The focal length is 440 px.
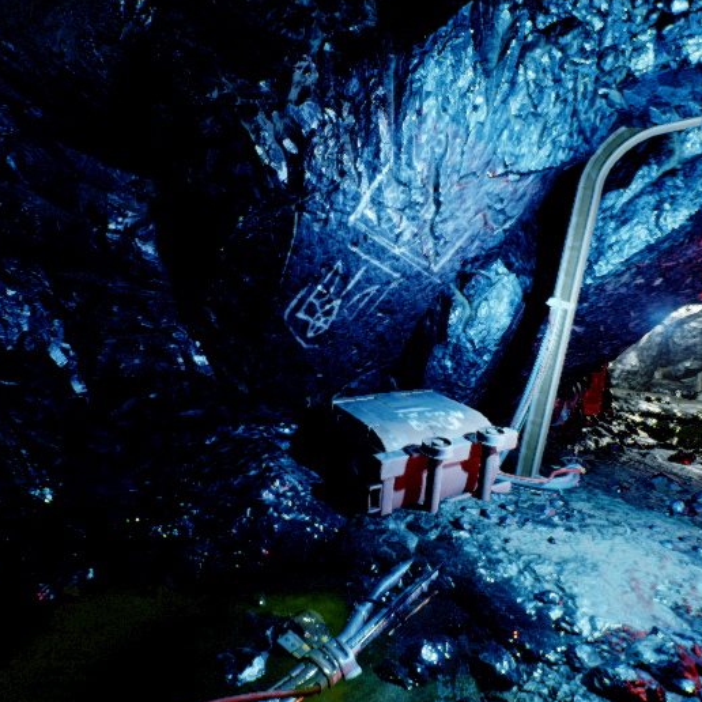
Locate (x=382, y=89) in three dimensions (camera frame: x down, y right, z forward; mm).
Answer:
(-1999, 249, 3281)

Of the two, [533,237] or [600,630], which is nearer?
[600,630]

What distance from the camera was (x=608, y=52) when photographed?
3.27 m

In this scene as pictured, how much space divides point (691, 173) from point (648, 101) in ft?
2.66

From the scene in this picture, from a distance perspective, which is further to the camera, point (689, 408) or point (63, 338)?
point (689, 408)

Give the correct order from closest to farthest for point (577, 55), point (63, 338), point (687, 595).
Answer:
point (687, 595)
point (577, 55)
point (63, 338)

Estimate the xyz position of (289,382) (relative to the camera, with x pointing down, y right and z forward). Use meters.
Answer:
(0.36, -0.69, 4.93)

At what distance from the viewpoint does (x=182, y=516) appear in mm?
3144

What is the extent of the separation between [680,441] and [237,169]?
1020 centimetres

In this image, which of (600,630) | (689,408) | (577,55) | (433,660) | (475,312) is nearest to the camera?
(433,660)

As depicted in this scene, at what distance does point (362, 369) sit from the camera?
5.25 m

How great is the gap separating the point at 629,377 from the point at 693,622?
16.3 m

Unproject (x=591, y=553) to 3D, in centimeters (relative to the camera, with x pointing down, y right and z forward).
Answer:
(152, 181, 323)

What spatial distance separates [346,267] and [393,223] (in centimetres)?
61

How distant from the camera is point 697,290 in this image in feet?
15.9

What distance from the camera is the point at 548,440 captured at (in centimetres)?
666

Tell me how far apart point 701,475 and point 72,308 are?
782cm

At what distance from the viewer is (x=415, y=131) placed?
3.55 meters

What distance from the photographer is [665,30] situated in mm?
3023

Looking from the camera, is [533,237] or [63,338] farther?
[533,237]

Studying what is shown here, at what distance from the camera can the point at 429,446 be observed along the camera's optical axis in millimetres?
3524

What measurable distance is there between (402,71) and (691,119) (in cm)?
266

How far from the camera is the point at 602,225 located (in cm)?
440
